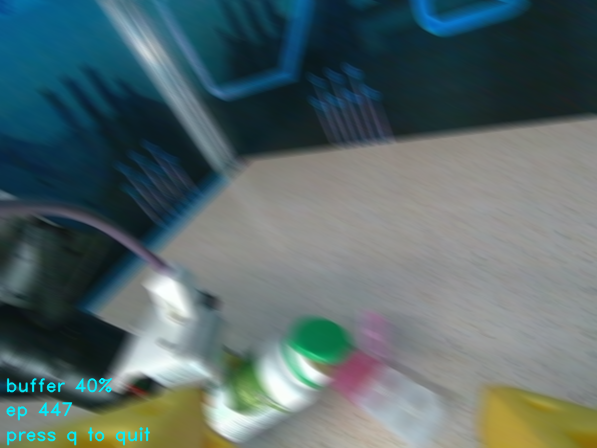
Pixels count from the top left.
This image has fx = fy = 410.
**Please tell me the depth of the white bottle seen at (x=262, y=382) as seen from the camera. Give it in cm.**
That's 27.0 cm.

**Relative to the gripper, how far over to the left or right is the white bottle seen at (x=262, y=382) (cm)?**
That's 5.0 cm to the left.

